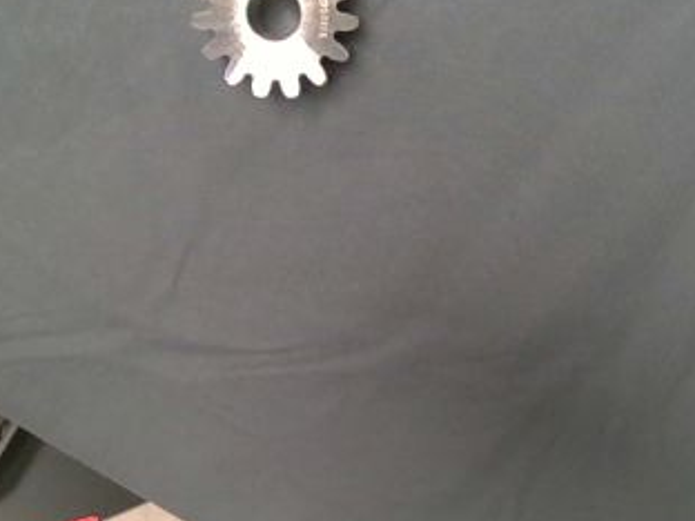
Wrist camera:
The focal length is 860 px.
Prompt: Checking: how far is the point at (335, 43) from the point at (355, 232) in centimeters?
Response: Approx. 6.7cm

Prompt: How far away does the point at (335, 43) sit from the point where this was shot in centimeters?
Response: Approx. 28.2cm

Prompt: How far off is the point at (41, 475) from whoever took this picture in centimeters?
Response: Approx. 96.1cm

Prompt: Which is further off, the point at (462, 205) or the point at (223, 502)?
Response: The point at (223, 502)

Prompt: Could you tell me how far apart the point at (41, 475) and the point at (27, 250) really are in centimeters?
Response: Approx. 72.6cm

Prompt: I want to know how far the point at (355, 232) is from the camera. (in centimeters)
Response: Approx. 30.9cm

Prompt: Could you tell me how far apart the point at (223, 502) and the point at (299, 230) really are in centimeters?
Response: Approx. 12.4cm

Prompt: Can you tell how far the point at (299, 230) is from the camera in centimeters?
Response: Approx. 31.0cm

